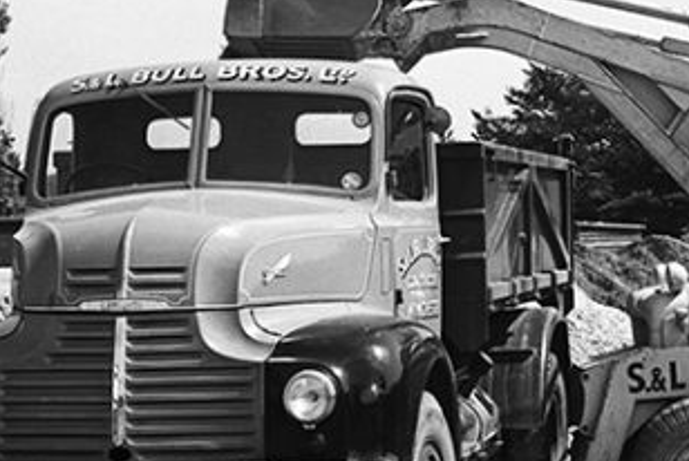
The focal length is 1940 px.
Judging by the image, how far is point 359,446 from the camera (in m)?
8.00

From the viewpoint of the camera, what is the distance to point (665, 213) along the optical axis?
40.2m

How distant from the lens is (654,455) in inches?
430

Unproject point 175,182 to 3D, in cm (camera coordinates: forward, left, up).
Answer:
(940, 81, 23)

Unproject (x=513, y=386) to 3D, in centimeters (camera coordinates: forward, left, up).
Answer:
(1189, -104, -96)

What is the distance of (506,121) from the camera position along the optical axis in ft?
140

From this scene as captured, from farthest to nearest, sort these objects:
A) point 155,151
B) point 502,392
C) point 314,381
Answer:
point 502,392
point 155,151
point 314,381

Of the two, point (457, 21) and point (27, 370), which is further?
point (457, 21)

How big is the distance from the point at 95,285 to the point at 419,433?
5.07 ft

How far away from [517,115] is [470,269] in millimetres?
33261

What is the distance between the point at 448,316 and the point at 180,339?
8.80 ft

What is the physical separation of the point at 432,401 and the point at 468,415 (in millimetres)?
1717

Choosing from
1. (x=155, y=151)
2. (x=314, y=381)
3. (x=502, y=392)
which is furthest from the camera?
(x=502, y=392)

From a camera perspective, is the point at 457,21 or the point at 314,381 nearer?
the point at 314,381

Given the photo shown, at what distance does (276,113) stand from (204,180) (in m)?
0.53

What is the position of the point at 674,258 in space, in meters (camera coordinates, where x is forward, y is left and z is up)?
(32.44, -5.55, -0.47)

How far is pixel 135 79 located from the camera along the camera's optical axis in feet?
32.2

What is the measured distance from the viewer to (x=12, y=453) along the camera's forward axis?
8.27m

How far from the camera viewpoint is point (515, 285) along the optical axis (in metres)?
11.8

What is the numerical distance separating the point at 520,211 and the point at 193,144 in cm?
343

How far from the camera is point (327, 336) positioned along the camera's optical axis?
823 centimetres

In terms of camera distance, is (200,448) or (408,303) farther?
(408,303)

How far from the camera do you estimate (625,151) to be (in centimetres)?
4165
